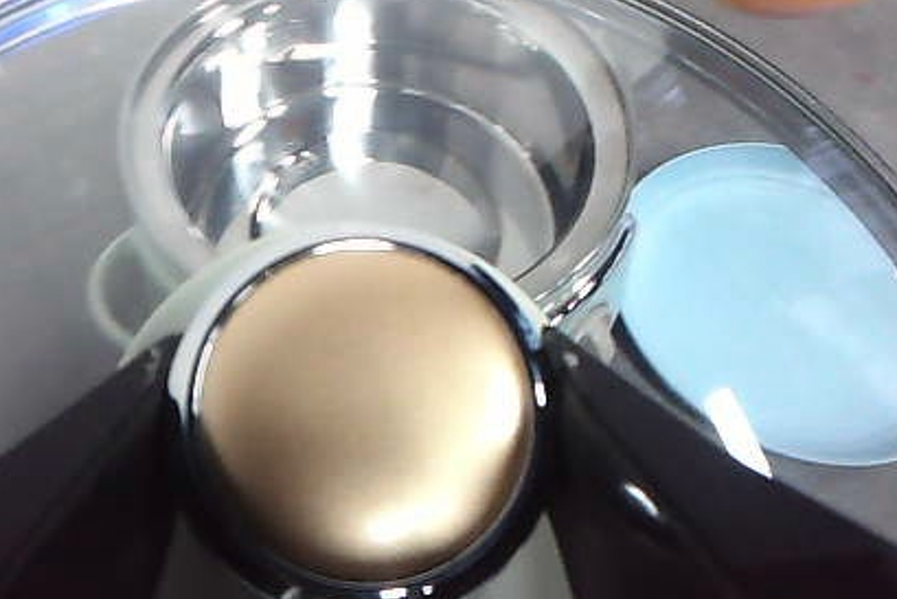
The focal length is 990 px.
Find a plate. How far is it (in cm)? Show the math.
Location: (784, 317)
Edges: (655, 168), (890, 461)
Size in pixels = sqrt((890 - 655)**2 + (461 - 168)**2) = 376 px
Real size ~ 19.4 cm
Distance from the camera = focal length * real size / size in pixels = 990 * 19.4 / 376 = 51.1 cm
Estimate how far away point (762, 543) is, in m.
0.079
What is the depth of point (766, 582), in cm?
7.1
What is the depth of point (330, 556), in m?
0.097
